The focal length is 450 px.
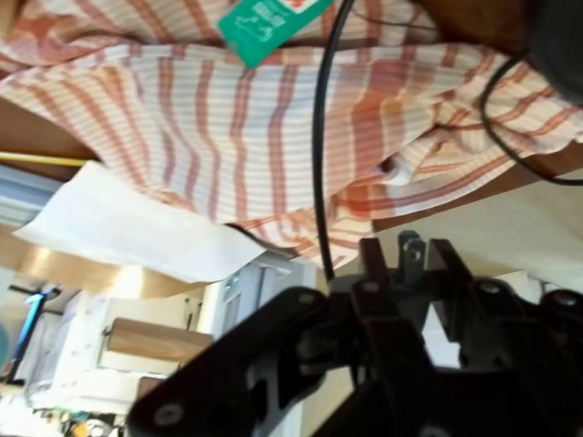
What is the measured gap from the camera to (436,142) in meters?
0.337

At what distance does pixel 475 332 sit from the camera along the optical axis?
0.386 ft

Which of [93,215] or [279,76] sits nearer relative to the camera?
[279,76]

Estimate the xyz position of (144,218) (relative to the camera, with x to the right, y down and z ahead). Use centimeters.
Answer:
(-16.2, 0.0, 50.8)

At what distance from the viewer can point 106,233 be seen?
53.3 centimetres

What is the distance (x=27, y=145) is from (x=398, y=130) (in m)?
0.374

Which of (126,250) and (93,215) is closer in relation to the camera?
(93,215)

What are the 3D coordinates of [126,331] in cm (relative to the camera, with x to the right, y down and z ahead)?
(-18.3, 12.6, 50.9)

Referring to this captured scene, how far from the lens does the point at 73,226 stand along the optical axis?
52.8 cm

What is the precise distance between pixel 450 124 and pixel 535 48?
0.332 ft

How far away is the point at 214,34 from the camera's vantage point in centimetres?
29.8

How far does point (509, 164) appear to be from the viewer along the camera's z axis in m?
0.360

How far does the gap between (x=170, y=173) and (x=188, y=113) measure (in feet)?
0.277

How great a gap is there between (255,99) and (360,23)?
0.260 feet

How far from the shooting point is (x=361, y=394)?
87 millimetres

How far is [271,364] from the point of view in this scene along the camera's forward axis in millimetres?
100

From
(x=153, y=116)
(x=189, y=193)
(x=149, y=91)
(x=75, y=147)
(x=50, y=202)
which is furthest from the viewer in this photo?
(x=50, y=202)

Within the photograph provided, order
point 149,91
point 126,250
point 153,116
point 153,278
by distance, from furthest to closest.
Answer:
point 153,278
point 126,250
point 153,116
point 149,91

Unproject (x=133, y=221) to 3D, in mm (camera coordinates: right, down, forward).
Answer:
(-176, 3, 513)

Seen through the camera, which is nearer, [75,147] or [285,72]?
[285,72]

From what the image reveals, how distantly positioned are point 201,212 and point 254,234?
0.141 m

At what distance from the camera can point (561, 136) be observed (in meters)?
0.320

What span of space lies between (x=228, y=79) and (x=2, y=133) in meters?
0.285
